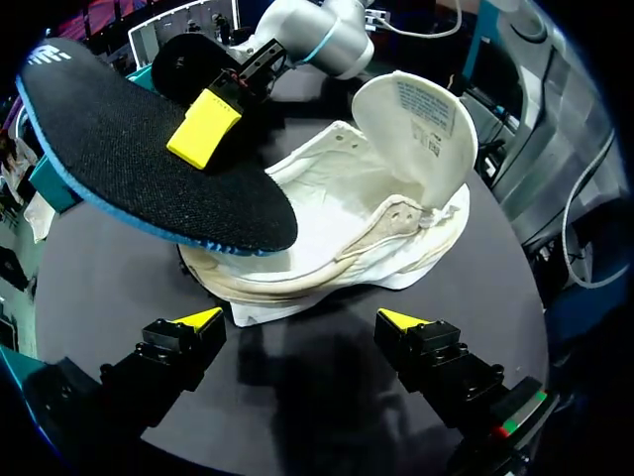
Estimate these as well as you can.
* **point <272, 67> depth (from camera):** 0.121 m
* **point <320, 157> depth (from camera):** 0.141 m
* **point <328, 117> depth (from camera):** 0.329 m
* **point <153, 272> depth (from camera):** 0.183 m
